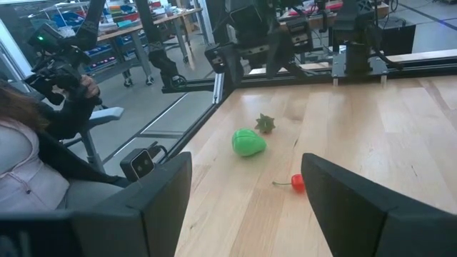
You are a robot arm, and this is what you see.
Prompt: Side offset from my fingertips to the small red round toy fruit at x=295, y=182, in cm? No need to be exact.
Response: Probably 8 centimetres to the right.

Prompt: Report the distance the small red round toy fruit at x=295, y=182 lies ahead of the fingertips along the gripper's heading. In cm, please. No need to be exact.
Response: Around 18 centimetres to go.

